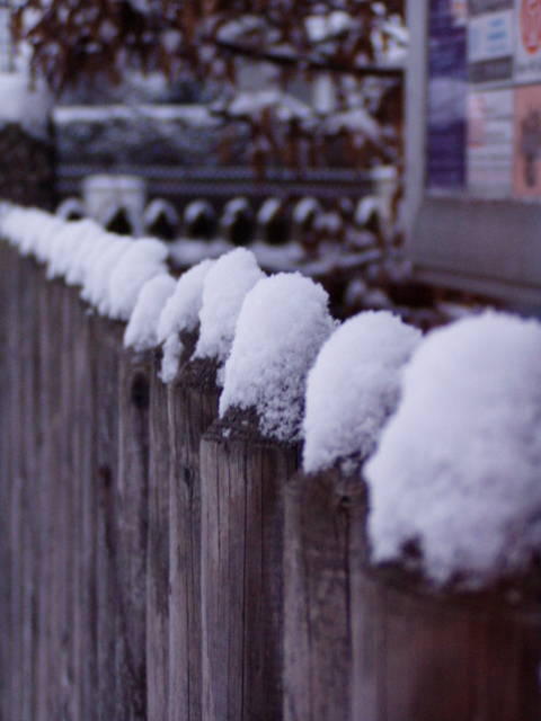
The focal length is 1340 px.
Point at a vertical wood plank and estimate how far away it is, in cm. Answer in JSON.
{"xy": [132, 536], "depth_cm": 183.7}
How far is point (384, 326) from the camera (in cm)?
132.4
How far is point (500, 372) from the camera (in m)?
1.162
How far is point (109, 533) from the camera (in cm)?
198.7
